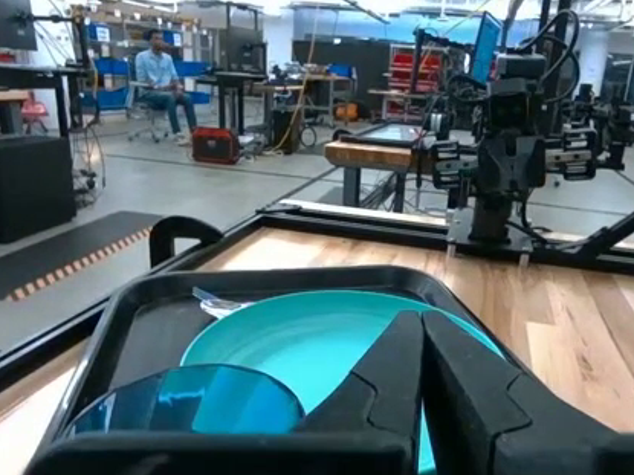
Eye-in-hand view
real distance the point at (122, 182) to the point at (63, 301)	227.5 centimeters
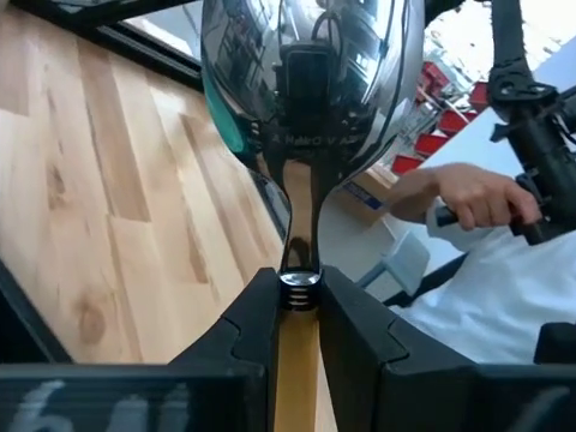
real distance the point at (247, 124) to the point at (157, 103)	46.5 centimeters
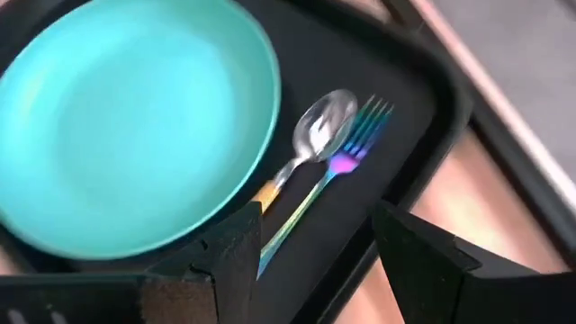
real distance the point at (28, 87) to the orange-handled spoon located at (310, 144)	26.5 centimeters
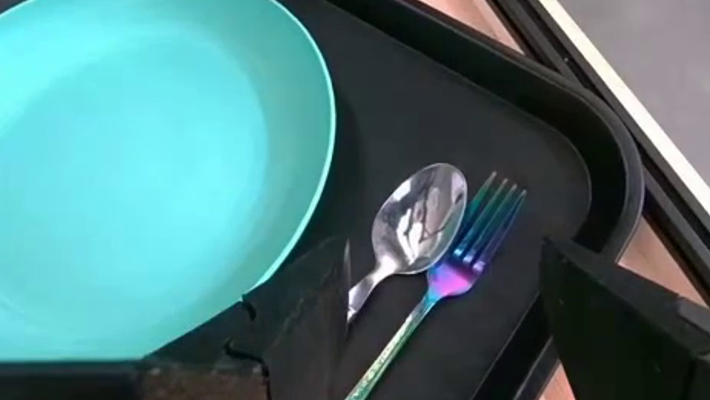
real distance the blue-handled fork located at (472, 239) to the point at (564, 360)	16.9 centimeters
